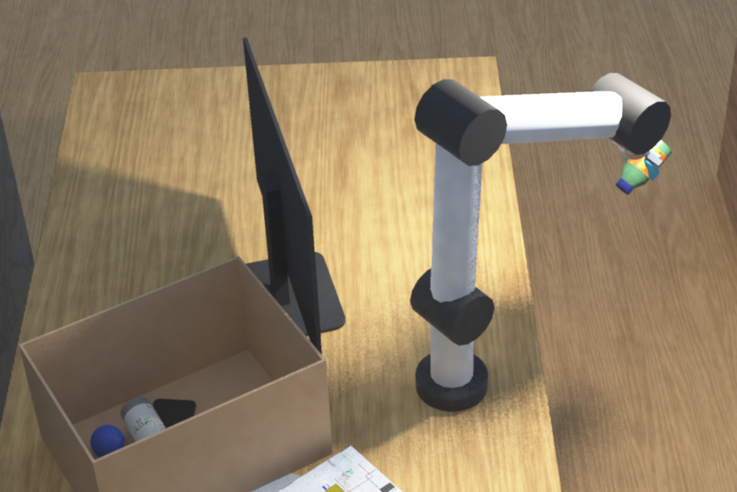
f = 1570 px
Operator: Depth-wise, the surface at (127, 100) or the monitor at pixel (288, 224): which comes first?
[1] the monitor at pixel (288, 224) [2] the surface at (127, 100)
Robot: [1]
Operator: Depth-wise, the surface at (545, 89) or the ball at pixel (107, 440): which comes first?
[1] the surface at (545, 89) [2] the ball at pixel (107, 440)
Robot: [2]
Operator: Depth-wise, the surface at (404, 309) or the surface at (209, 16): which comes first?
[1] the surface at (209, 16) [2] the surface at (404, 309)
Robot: [2]
